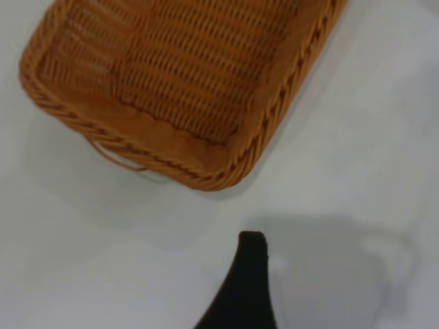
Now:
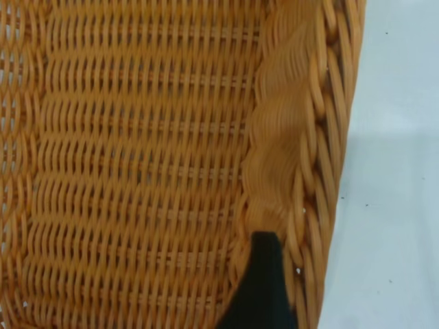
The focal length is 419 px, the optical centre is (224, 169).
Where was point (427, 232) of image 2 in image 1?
[362, 114]
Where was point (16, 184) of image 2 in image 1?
[141, 15]
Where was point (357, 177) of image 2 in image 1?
[336, 74]
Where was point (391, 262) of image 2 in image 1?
[337, 125]
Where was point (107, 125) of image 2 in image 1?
[208, 0]
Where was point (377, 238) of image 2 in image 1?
[335, 110]
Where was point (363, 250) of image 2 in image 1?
[324, 114]
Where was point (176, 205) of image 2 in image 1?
[231, 57]
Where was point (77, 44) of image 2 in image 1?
out of view
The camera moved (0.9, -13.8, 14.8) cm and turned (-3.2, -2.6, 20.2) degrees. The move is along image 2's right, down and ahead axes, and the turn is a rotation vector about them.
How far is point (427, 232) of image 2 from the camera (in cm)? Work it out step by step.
In image 1: (362, 114)
Lens distortion: small
Corrected for the turn = (362, 114) rotated by (3.2, 2.6, -20.2) degrees = (352, 40)
Shift in y = 40 − 232 = -192 px
Pixels from centre = 40 − 169 = -129 px
Depth = (focal length × move down − pixels from centre × move ahead) / shift = (419 × (-13.8) − (-129) × 14.8) / (-192) = (-5782.2 − (-1909.2)) / (-192) = -3873 / (-192) = 20.2 cm
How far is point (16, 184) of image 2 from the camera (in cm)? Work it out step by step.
In image 1: (141, 15)
Lens distortion: small
Corrected for the turn = (141, 15) rotated by (3.2, 2.6, -20.2) degrees = (106, 26)
Shift in y = 26 − 184 = -158 px
Pixels from centre = 26 − 169 = -143 px
Depth = (focal length × move down − pixels from centre × move ahead) / shift = (419 × (-13.8) − (-143) × 14.8) / (-158) = (-5782.2 − (-2116.4)) / (-158) = -3665.8 / (-158) = 23.2 cm
